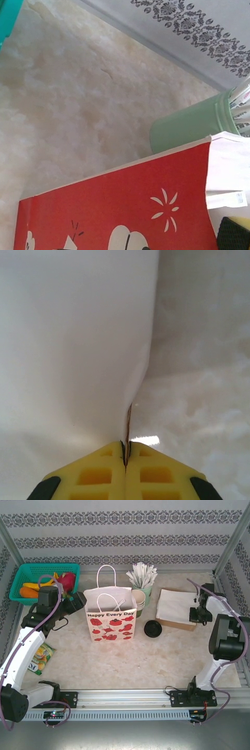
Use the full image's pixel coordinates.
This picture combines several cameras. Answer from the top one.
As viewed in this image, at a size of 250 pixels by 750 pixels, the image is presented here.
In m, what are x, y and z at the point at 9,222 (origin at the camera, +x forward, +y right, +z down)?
(0.283, -0.138, 0.117)

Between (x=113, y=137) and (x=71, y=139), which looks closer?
(x=71, y=139)

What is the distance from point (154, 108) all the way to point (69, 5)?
249 millimetres

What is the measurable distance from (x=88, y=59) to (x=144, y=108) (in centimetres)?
14.1

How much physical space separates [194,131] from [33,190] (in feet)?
0.84

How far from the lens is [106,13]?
521 mm

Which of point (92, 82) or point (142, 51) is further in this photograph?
point (142, 51)

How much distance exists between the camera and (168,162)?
0.432ft

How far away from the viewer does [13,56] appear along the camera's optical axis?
35.4cm

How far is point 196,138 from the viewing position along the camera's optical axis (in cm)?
40.7

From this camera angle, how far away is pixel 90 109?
41.3 centimetres

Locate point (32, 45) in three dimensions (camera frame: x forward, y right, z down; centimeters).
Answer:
(37.9, -14.3, -12.2)

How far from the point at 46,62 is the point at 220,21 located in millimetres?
378

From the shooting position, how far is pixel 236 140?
0.432 feet

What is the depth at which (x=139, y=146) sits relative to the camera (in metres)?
0.46

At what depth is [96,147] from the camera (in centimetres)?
39.7

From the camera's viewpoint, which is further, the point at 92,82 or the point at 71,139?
the point at 92,82

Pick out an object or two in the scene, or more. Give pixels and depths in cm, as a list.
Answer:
- bag (115,229): 15.1 cm
